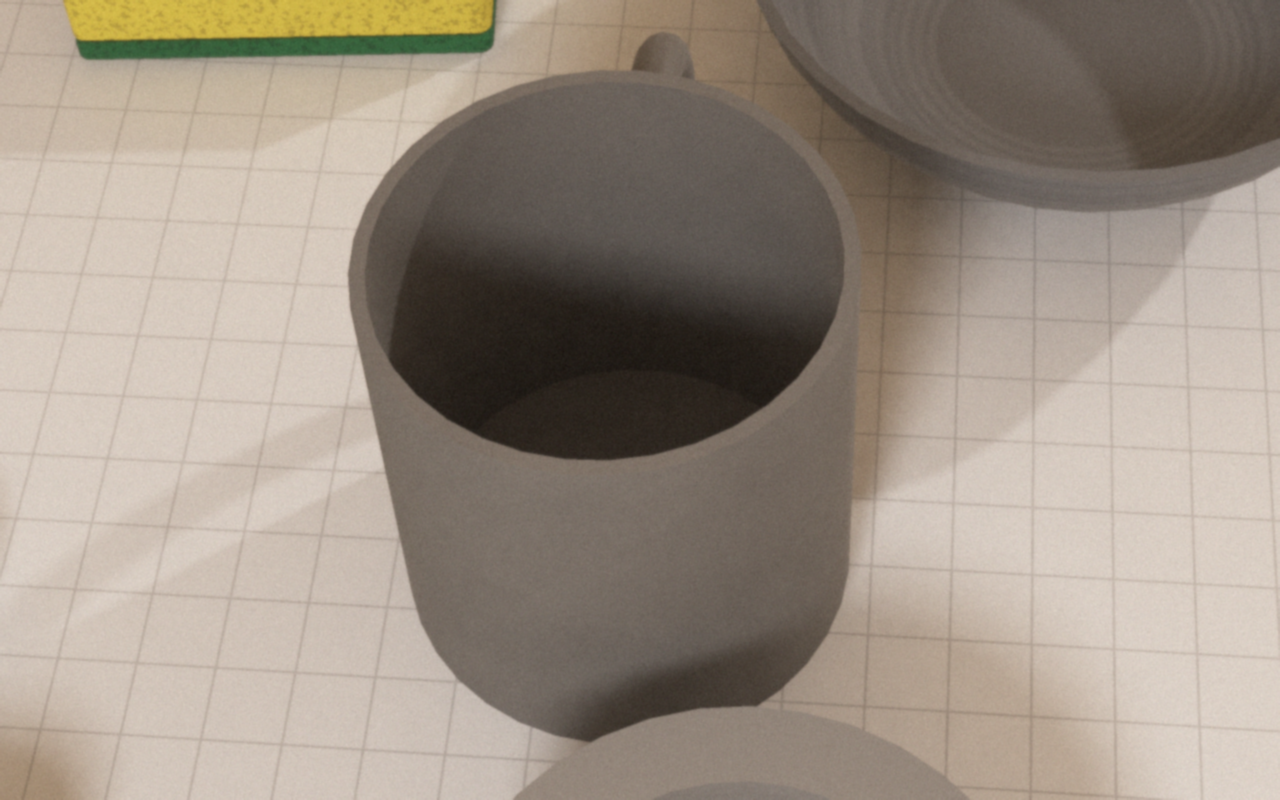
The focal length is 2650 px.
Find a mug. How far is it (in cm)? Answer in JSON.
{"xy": [614, 342], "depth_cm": 56.4}
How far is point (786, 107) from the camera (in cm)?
61.9
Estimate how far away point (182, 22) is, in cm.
62.4
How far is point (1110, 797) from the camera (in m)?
0.513
